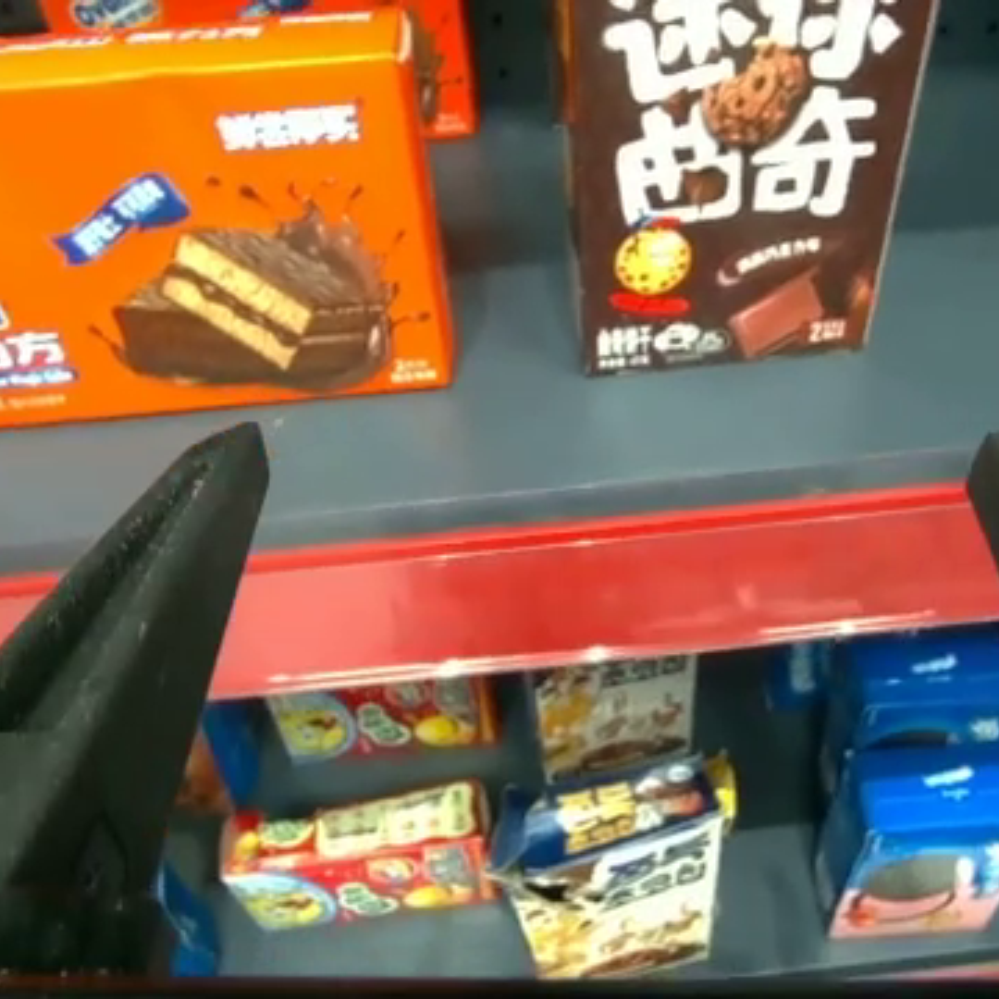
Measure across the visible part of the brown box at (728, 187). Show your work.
Physical size ≈ 9.2 cm
Edges: (573, 187), (897, 187)
Apparent size = 897 - 573 = 324 px
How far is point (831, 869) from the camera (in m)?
0.55
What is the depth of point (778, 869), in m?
0.60
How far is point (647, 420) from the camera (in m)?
0.27
